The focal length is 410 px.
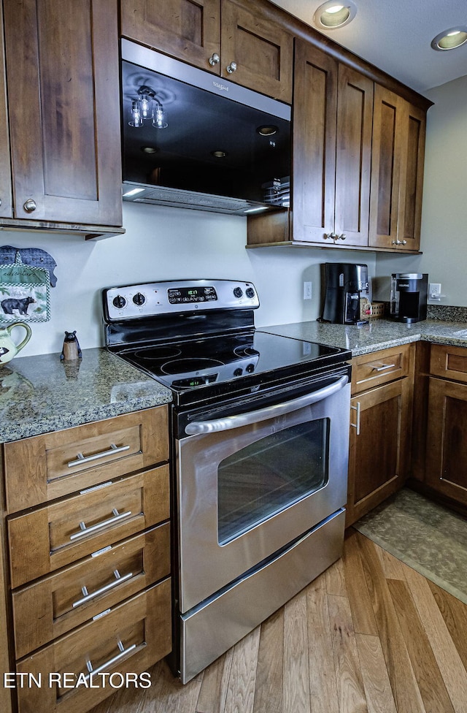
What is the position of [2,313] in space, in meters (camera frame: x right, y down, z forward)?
(-0.81, -0.15, 1.43)

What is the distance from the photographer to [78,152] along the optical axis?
122 centimetres

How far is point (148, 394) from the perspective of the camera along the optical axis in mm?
1111

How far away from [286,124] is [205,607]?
186 cm

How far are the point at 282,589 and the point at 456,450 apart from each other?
1.15 metres

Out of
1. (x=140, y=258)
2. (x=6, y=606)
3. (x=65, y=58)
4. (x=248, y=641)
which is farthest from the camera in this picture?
(x=140, y=258)

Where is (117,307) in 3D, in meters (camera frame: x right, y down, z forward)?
(-0.46, -0.20, 1.62)

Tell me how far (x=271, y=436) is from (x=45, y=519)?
0.73 m

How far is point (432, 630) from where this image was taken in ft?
4.78

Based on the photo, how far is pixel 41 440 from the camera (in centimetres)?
94

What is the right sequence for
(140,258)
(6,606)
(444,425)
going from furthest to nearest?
1. (444,425)
2. (140,258)
3. (6,606)

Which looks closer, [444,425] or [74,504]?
[74,504]

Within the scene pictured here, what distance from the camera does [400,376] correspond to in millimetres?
2051

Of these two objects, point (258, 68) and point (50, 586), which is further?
point (258, 68)

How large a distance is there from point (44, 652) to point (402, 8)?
99.4 inches

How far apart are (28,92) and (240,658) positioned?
1851 millimetres

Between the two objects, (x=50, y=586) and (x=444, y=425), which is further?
(x=444, y=425)

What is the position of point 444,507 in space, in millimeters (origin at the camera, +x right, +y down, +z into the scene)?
(1129, 806, 2172)

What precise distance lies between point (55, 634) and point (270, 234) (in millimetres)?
1708

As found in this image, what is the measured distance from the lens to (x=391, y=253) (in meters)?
2.72

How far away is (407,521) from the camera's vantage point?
2051 mm

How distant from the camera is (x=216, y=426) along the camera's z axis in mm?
1169

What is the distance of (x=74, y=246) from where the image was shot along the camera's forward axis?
1.57m
